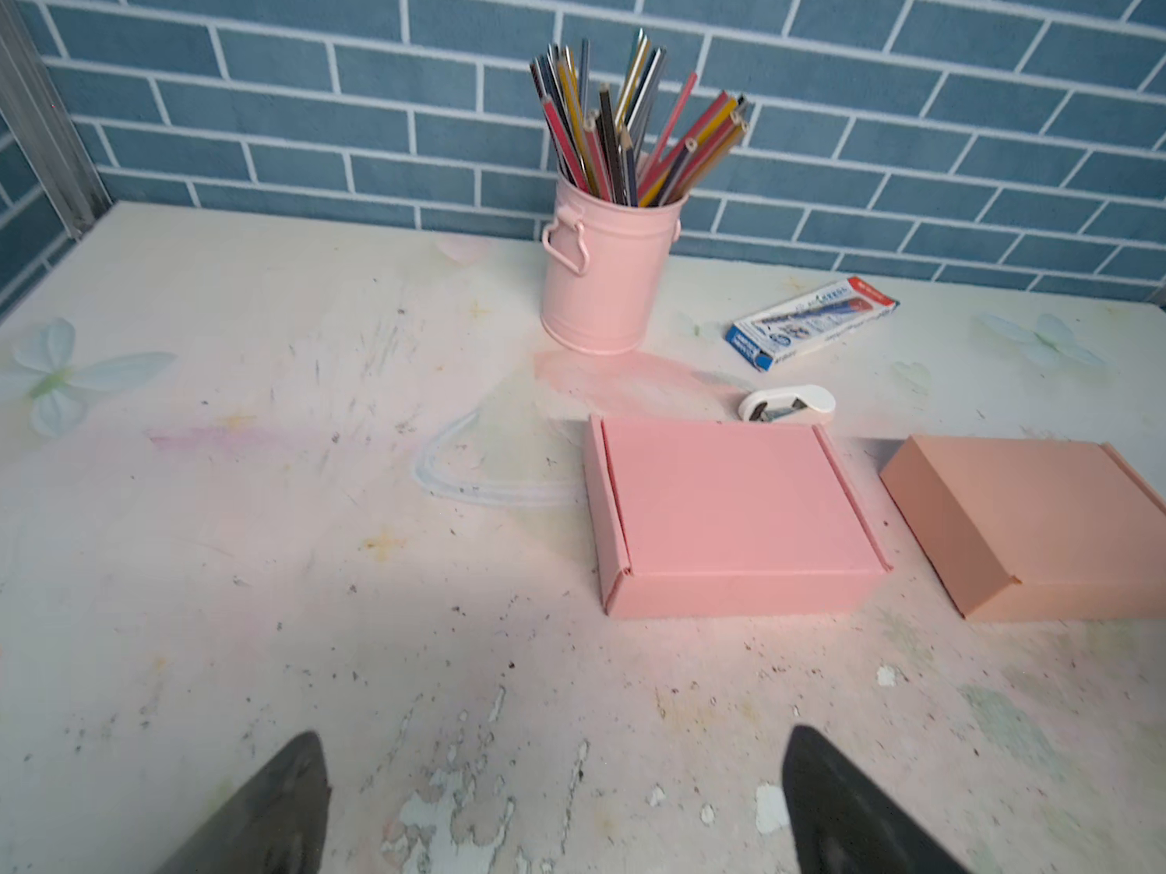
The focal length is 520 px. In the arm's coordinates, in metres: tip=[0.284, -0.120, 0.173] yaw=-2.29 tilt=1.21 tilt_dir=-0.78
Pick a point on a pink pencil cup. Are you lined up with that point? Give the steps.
Pink pencil cup: at (603, 271)
Where the gripper would land if lowered straight down: (481, 871)
Gap right in the picture ≈ 0.058 m
Gap up in the picture ≈ 0.316 m
Picture right, in the arm's axes = (cos(yaw), sin(yaw)) = (cos(-2.29), sin(-2.29)) = (-0.659, -0.752)
Picture up, in the arm's axes = (-sin(yaw), cos(yaw)) = (0.752, -0.659)
Move = gap right × picture right + gap up × picture up = 0.058 × (-0.659, -0.752) + 0.316 × (0.752, -0.659) = (0.199, -0.252) m
New position = tip + move = (0.284, -0.120) + (0.199, -0.252) = (0.483, -0.372) m
Length of the move = √(0.199² + (-0.252)²) = 0.321 m
Lined up (within 0.02 m)? 0.321 ≥ 0.02, so no
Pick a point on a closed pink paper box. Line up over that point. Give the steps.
Closed pink paper box: at (731, 522)
Where the gripper would land if lowered straight down: (481, 871)
Gap right in the picture ≈ 0.124 m
Gap up in the picture ≈ 0.139 m
Picture right, in the arm's axes = (cos(yaw), sin(yaw)) = (cos(-2.29), sin(-2.29)) = (-0.659, -0.752)
Picture up, in the arm's axes = (-sin(yaw), cos(yaw)) = (0.752, -0.659)
Move = gap right × picture right + gap up × picture up = 0.124 × (-0.659, -0.752) + 0.139 × (0.752, -0.659) = (0.023, -0.185) m
New position = tip + move = (0.284, -0.120) + (0.023, -0.185) = (0.307, -0.305) m
Length of the move = √(0.023² + (-0.185)²) = 0.186 m
Lined up before moving (within 0.02 m)? 0.186 ≥ 0.02, so no
